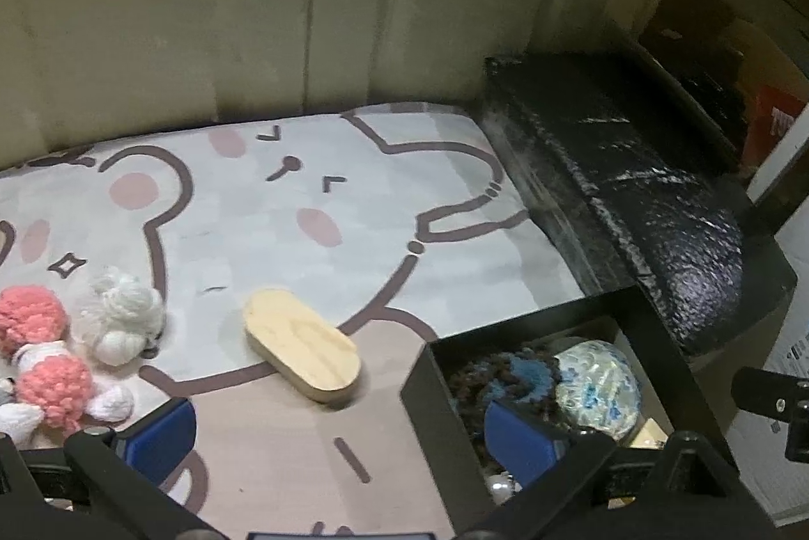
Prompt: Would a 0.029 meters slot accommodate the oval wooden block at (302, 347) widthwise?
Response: no

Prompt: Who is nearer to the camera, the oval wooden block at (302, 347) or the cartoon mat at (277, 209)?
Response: the oval wooden block

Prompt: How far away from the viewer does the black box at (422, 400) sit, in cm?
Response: roughly 28.4 centimeters

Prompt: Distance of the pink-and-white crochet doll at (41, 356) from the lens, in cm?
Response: roughly 27.0 centimeters

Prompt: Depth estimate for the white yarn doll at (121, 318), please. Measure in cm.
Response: roughly 29.5 centimeters

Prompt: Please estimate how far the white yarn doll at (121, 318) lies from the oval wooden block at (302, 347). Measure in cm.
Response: roughly 12.7 centimeters

